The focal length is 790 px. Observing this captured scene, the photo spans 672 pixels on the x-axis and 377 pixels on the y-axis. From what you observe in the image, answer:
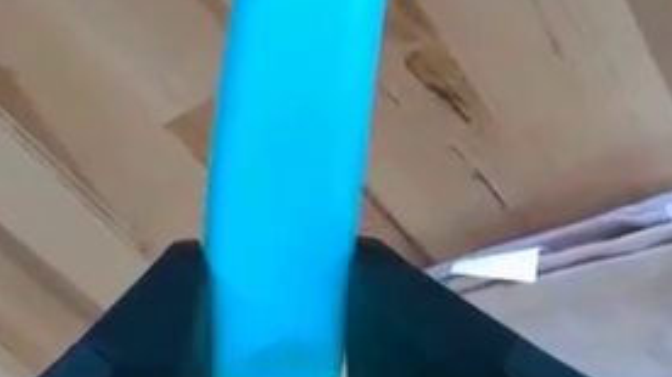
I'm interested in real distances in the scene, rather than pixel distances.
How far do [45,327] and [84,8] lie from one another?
16.9 cm

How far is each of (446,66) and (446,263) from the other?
0.273 ft

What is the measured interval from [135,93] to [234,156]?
156 mm

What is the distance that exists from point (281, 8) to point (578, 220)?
0.20 metres

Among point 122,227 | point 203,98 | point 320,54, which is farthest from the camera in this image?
point 122,227

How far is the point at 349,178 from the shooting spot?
3.82 inches

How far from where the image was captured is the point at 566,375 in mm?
75

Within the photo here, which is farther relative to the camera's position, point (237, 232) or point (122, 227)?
point (122, 227)

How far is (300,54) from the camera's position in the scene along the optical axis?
0.09 m

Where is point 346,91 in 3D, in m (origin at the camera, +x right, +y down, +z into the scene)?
(0.001, -0.012, 0.094)

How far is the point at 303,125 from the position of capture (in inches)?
3.70

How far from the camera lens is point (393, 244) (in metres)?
0.28

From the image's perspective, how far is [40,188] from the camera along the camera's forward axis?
0.27 meters

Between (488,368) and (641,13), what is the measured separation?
16.6cm

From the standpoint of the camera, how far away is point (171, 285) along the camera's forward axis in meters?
0.09

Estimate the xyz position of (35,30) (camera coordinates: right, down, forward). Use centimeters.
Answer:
(-8.9, -4.7, 22.3)

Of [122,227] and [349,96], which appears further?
[122,227]

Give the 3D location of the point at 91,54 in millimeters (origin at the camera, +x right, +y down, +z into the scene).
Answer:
(-73, -40, 229)

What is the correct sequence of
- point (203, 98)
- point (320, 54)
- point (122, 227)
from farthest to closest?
point (122, 227) → point (203, 98) → point (320, 54)

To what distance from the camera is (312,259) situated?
9.7cm

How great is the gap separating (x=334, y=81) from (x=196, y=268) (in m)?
0.03

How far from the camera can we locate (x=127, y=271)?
0.30 m
